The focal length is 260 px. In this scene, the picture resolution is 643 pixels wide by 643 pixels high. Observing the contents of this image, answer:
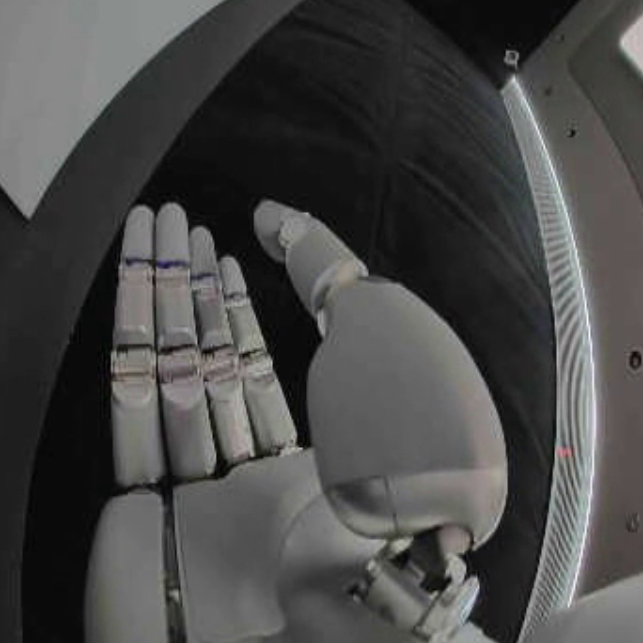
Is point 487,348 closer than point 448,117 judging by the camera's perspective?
Yes

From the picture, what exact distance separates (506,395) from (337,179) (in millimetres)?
966

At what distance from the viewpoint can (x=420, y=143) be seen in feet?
3.328

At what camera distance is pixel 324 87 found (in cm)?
89.4

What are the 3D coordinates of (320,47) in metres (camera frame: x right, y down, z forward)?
(0.019, -1.087, 0.965)

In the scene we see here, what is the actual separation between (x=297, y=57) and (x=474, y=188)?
100.0cm

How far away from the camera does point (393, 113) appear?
100.5cm

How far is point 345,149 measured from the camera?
84.6 centimetres

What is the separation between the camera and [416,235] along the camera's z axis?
87.1cm

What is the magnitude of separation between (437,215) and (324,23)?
1106 mm

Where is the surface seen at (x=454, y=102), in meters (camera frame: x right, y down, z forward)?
(0.885, -1.113, 1.272)

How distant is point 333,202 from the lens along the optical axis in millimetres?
777

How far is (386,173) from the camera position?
889 millimetres

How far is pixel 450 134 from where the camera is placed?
1.141 m

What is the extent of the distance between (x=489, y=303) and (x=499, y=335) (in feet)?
0.383

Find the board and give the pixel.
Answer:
(66, 42)

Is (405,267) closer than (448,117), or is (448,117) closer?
(405,267)
